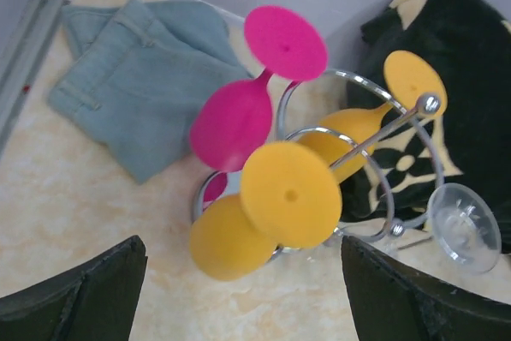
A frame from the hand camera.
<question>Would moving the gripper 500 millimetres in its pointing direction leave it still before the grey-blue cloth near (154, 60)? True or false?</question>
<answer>False.</answer>
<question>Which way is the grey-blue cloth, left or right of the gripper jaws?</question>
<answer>left</answer>
